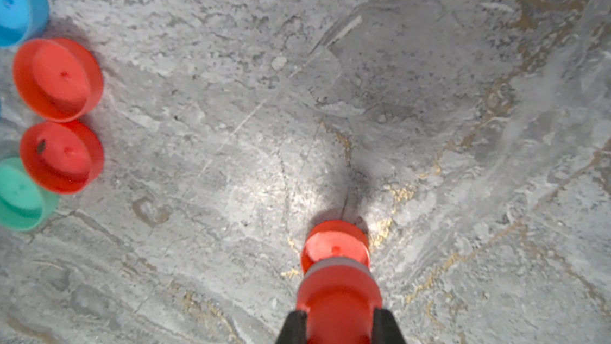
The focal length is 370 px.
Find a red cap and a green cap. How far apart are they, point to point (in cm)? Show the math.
Red cap: pixel (56, 71), depth: about 12.8 cm
Green cap: pixel (17, 202), depth: about 14.3 cm
Gap in the image plane: about 5.3 cm
Depth gap = 14.3 - 12.8 = 1.5 cm
Straight-line distance = sqrt(gap in the image plane^2 + depth gap^2) = sqrt(5.3^2 + 1.5^2) = 5.5 cm
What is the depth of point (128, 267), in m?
0.153
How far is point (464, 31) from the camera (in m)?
0.119
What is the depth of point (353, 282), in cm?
9.7
